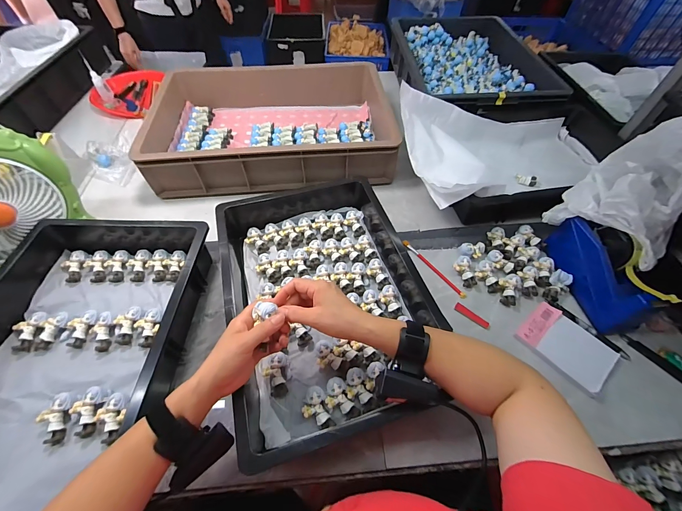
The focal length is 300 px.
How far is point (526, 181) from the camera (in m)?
0.729
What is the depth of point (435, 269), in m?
0.601
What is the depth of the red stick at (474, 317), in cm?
54.6
